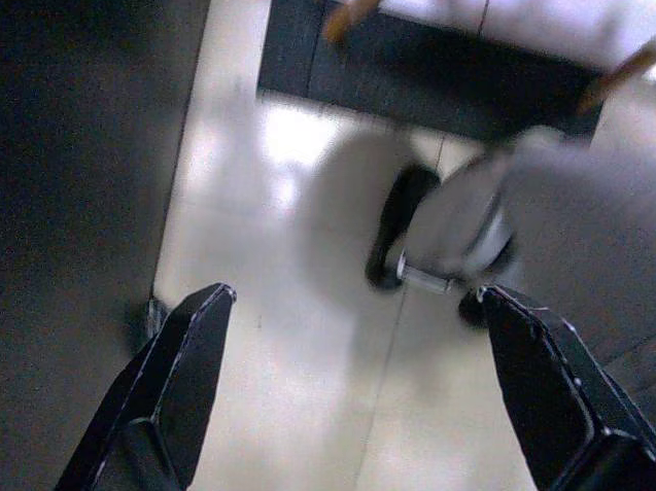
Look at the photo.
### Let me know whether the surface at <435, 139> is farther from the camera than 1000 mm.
Nope.

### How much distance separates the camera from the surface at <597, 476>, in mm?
Roughly 70 mm from the viewpoint.

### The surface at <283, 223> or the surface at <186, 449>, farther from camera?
The surface at <283, 223> is farther.

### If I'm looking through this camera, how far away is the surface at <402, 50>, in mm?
561 mm.

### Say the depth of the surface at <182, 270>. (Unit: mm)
612 mm or so.

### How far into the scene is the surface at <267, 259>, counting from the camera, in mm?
Close to 618 mm.

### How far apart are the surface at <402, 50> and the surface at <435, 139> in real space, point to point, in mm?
I get 128 mm.

